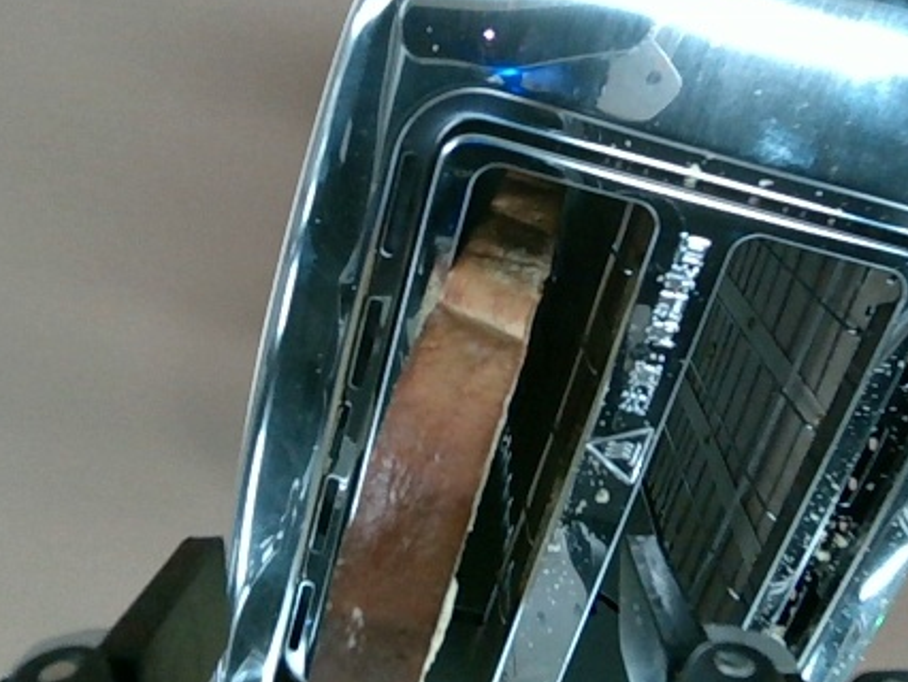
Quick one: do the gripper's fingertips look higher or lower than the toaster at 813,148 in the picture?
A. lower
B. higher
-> A
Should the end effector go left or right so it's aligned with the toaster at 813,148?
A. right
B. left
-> A
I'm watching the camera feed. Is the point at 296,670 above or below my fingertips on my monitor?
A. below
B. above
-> A
